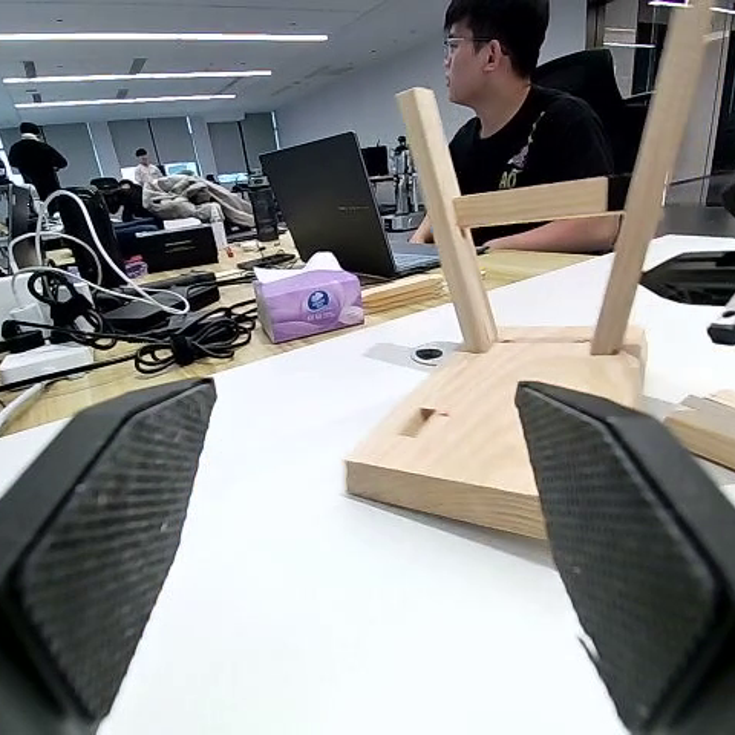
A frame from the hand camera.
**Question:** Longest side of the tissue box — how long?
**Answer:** The overall length of the tissue box works out to 0.127m.

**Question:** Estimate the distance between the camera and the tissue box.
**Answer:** The depth of the tissue box is 0.564m.

